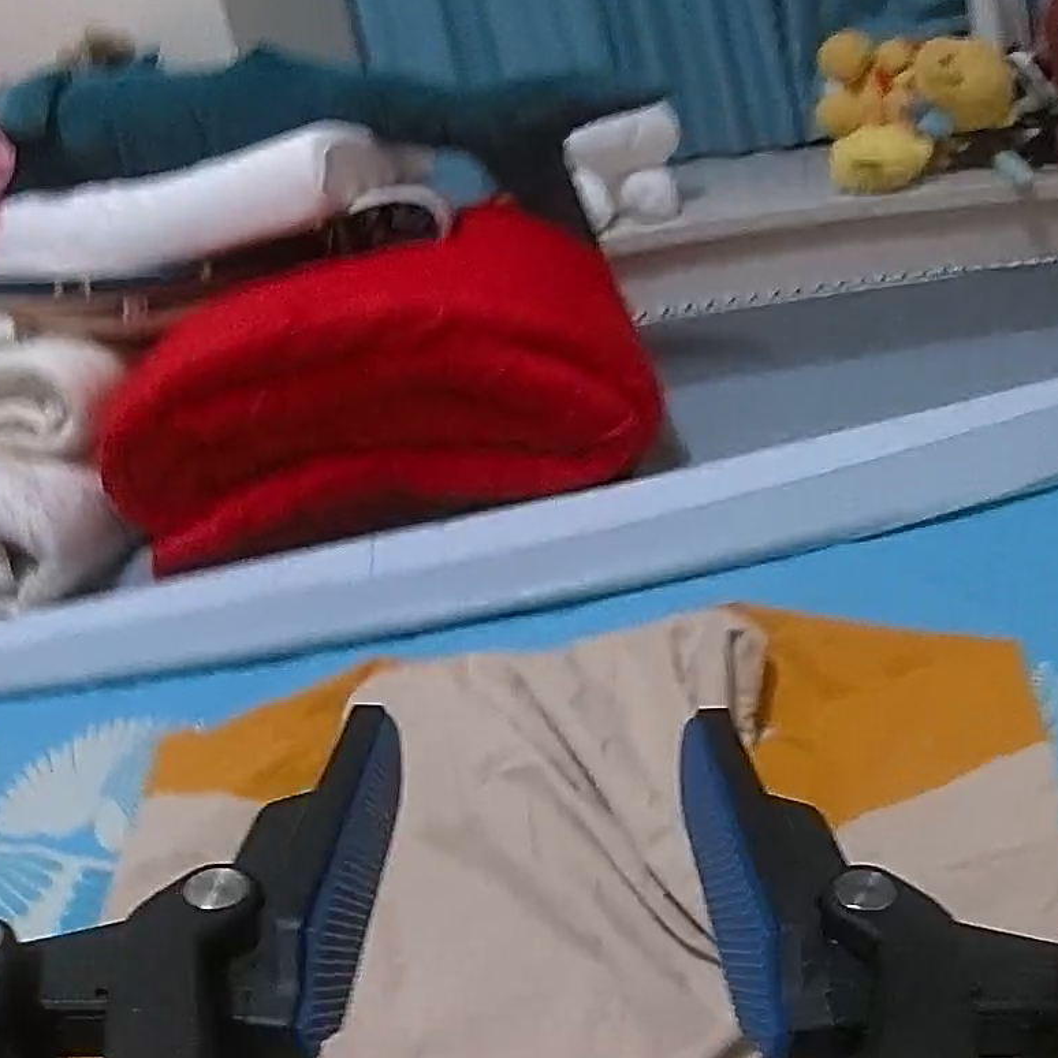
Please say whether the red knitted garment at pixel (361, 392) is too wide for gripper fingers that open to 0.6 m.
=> nope
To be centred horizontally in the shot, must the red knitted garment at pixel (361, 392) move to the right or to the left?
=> right
